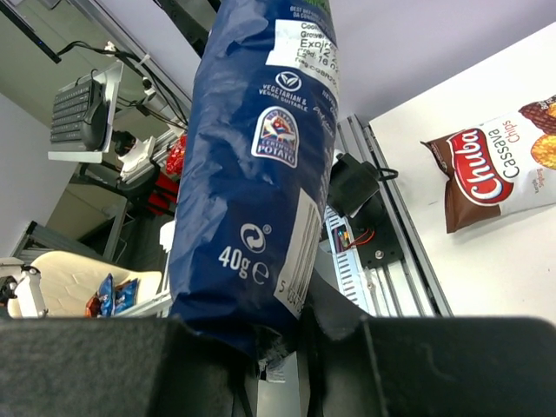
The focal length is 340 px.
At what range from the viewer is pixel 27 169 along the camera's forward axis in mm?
2104

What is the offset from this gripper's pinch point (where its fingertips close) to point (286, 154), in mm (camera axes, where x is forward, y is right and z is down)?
(-58, 3, -35)

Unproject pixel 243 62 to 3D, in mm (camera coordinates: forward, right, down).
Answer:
(104, -12, -46)

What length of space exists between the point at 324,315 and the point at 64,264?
73.20 inches

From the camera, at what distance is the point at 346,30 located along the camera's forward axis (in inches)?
26.40

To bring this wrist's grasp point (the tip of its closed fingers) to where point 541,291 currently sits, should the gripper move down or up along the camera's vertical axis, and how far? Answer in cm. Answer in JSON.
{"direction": "down", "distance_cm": 7.9}

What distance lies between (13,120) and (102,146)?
2111mm

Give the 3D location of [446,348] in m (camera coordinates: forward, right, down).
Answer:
(0.032, 0.016, 0.013)

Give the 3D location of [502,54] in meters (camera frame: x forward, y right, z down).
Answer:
(0.662, 0.436, -0.311)

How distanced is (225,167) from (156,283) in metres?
1.59

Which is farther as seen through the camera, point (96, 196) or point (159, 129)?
point (96, 196)

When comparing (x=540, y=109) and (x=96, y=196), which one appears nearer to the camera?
(x=540, y=109)

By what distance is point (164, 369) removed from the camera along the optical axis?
3.5 cm

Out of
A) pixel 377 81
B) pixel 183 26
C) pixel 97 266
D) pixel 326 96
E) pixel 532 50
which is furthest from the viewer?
pixel 97 266

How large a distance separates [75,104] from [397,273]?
2.478 feet

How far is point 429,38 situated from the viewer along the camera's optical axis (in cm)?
69.1

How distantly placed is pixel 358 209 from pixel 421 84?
16.63 inches

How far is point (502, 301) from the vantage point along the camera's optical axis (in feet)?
1.42

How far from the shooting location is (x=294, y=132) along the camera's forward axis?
95mm

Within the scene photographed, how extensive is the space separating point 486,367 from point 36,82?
109.50 inches

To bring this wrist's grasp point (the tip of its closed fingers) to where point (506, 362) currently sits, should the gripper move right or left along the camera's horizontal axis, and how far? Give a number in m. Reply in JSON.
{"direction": "right", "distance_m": 0.023}

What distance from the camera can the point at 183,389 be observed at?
41 millimetres

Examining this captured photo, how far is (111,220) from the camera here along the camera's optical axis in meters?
3.20

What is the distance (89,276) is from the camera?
1659 millimetres

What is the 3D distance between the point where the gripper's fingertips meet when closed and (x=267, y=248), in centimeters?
6.7

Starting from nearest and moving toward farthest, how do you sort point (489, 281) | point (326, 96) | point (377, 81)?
point (326, 96) → point (489, 281) → point (377, 81)

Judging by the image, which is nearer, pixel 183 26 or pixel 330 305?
pixel 330 305
